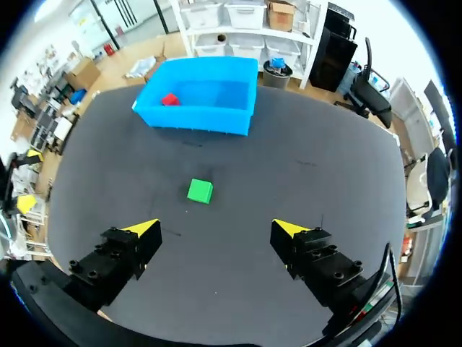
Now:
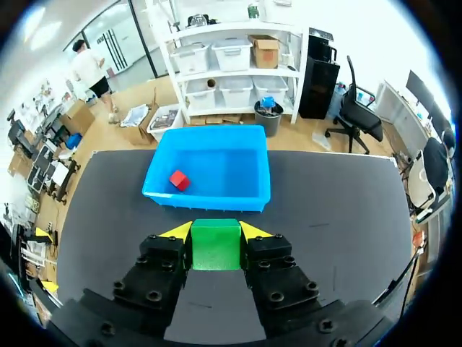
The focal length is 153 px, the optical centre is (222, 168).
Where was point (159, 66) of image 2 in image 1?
[170, 23]
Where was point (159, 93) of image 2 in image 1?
[168, 48]
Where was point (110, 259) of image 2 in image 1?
[95, 184]
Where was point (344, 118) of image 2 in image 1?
[354, 95]
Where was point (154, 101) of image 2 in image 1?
[162, 54]
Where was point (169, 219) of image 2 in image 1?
[156, 137]
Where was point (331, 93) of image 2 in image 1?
[345, 69]
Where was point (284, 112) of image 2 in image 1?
[294, 75]
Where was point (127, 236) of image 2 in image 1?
[114, 158]
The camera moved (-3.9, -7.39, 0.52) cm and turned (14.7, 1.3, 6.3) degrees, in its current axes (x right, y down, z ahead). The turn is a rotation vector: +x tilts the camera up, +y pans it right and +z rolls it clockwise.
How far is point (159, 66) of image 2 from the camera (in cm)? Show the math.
Same point in image 1: (170, 23)
Lens distortion: too large to triangulate
Depth by eye ≈ 250.7 cm
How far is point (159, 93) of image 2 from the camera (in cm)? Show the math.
Same point in image 1: (168, 48)
Lens distortion: too large to triangulate
Depth by eye ≈ 209.9 cm
